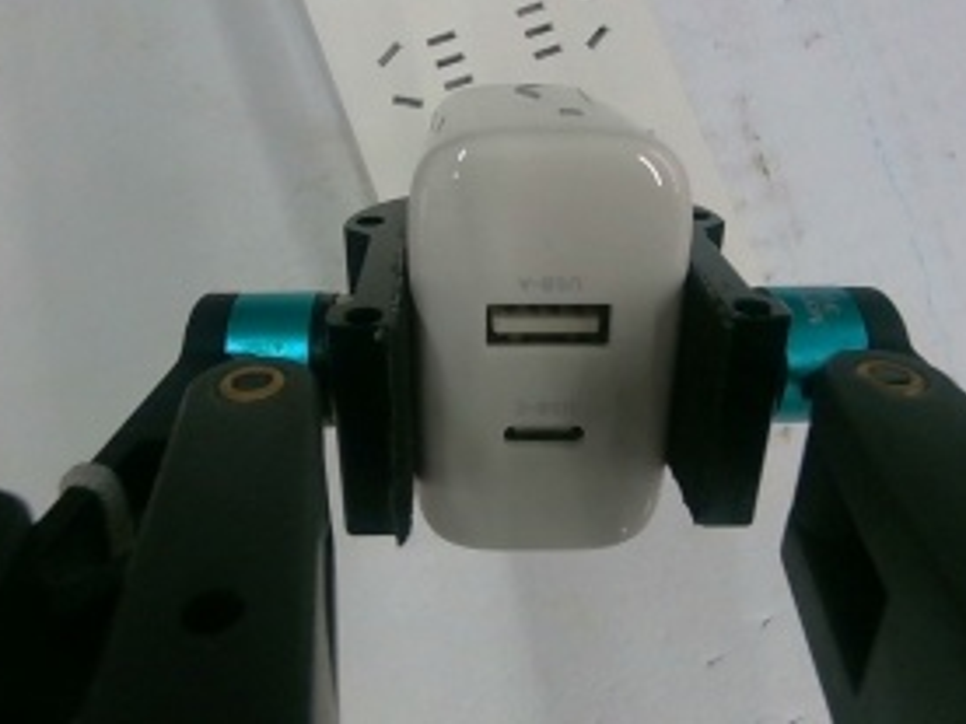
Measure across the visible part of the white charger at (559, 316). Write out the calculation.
Actual span ~ 3.3 cm
Edge pixels: (418, 316), (680, 316)
Span in pixels = 680 - 418 = 262 px
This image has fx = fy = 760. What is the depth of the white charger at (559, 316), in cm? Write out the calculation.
Distance = focal length * actual span / span in pixels = 760 * 3.3 / 262 = 9.6 cm
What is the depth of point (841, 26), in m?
0.240
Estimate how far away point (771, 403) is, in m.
0.085
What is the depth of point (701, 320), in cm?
9.0
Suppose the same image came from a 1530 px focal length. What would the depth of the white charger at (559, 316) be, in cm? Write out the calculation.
Distance = focal length * actual span / span in pixels = 1530 * 3.3 / 262 = 19.3 cm
